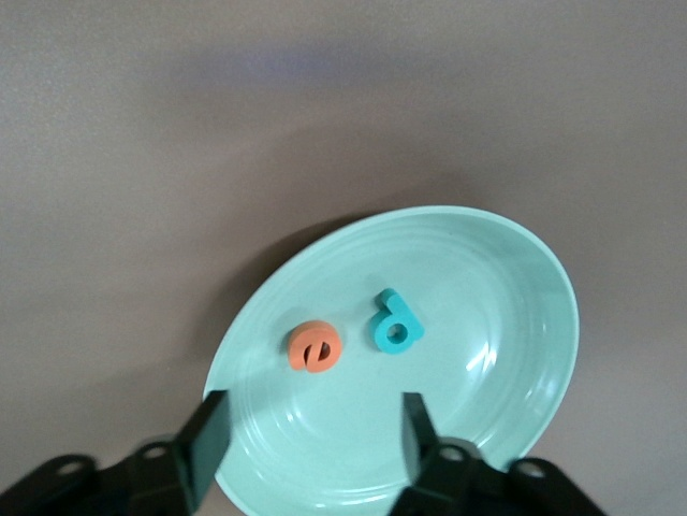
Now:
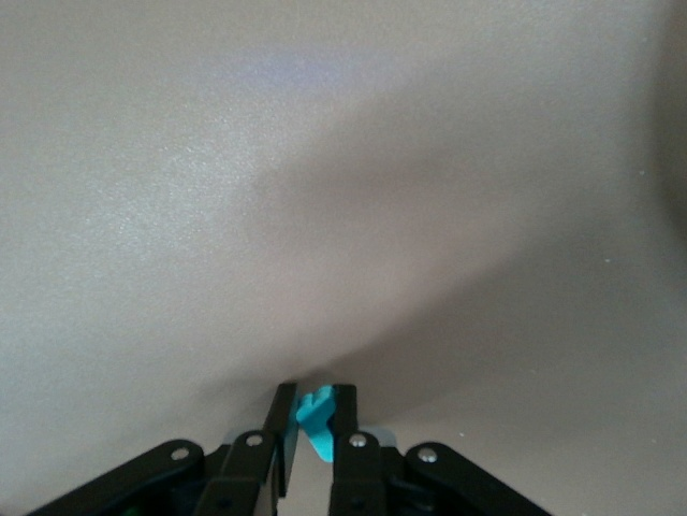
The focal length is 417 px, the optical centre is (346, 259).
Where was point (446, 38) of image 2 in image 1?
[7, 363]
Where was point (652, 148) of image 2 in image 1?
[179, 425]
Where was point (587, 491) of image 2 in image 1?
out of view
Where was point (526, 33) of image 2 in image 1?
[77, 362]
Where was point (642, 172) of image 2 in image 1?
[173, 437]
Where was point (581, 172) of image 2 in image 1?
[128, 438]
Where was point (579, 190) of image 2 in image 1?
[128, 448]
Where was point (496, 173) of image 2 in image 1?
[60, 442]
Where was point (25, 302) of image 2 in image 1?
out of view
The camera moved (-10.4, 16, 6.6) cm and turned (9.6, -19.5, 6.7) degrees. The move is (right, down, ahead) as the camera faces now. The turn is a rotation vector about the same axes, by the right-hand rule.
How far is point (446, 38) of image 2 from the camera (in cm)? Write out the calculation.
In image 1: (7, 363)
Lens distortion: small
Without the rotation = (7, 363) rotated by (-9.6, 19.5, -6.7) degrees = (201, 442)
Parallax in y = 442 - 38 = 404 px
Pixels from centre = 442 - 259 = 183 px
Depth = (focal length * move down - pixels from centre * move ahead) / parallax = (417 * 16 - 183 * 6.6) / 404 = (6672 - 1207.8) / 404 = 5464.2 / 404 = 13.5 cm
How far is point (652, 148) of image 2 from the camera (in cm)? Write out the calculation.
In image 1: (179, 425)
Lens distortion: small
Without the rotation = (179, 425) rotated by (-9.6, 19.5, -6.7) degrees = (346, 509)
Parallax in y = 509 - 148 = 361 px
Pixels from centre = 509 - 259 = 250 px
Depth = (focal length * move down - pixels from centre * move ahead) / parallax = (417 * 16 - 250 * 6.6) / 361 = (6672 - 1650) / 361 = 5022 / 361 = 13.9 cm
